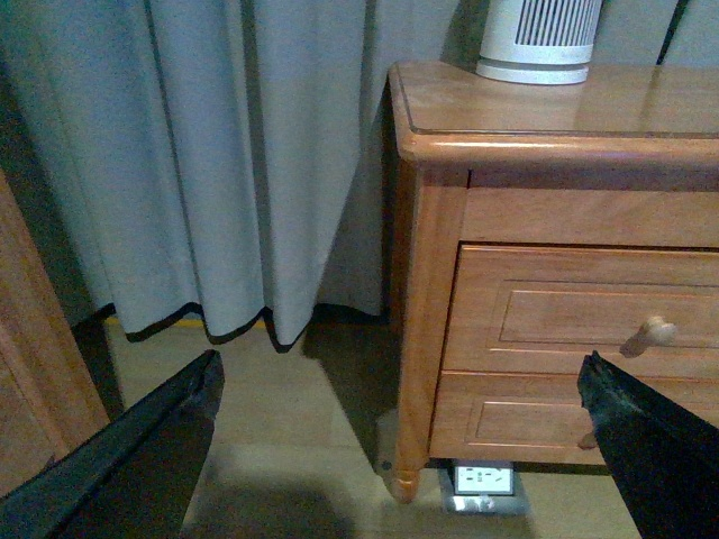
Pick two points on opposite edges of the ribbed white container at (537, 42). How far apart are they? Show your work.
Actual span: about 11.8 cm
Edges: (482, 42), (593, 42)
Span in the image = 593 - 482 = 111 px
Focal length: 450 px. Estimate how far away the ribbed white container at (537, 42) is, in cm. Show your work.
Depth = focal length * actual span / span in the image = 450 * 11.8 / 111 = 47.8 cm
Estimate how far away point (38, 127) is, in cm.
67.6
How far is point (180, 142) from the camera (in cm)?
64.7
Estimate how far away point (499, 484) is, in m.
0.599
